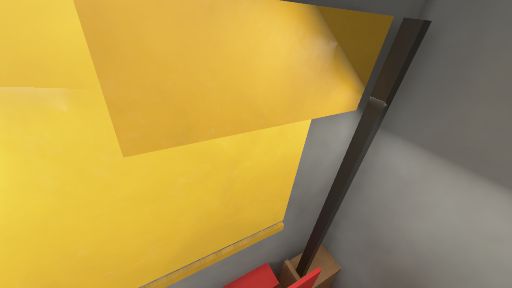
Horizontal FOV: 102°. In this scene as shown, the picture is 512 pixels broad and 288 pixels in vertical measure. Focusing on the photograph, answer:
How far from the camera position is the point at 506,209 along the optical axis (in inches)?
39.81

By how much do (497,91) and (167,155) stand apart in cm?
143.7

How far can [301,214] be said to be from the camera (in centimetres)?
175.9

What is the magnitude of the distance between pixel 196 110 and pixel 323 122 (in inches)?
32.59

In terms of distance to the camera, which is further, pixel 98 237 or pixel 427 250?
pixel 427 250

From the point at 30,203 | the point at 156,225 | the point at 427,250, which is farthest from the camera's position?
the point at 427,250

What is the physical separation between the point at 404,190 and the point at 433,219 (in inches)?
8.45

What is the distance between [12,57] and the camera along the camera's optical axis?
1.234ft

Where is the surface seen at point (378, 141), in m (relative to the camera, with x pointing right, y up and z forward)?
(0.871, 0.018, 1.490)

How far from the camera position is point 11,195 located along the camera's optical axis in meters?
0.490

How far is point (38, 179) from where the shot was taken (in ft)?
1.643

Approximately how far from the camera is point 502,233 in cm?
104.0

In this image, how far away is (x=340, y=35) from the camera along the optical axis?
73.2 centimetres

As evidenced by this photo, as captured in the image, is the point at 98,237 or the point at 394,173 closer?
the point at 98,237

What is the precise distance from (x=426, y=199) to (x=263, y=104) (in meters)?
1.277

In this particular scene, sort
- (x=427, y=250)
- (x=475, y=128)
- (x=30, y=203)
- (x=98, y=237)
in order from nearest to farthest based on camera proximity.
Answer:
1. (x=30, y=203)
2. (x=98, y=237)
3. (x=475, y=128)
4. (x=427, y=250)

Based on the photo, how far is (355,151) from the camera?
1.173 metres

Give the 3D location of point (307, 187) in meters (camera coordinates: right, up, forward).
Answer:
(0.381, -0.322, 1.551)

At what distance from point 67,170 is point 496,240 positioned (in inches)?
71.88

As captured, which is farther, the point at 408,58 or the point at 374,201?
the point at 374,201

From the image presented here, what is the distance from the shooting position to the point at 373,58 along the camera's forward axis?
892mm

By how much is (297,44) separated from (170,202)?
689 millimetres

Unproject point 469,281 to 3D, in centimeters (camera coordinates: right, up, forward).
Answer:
(122.0, -78.6, 119.8)
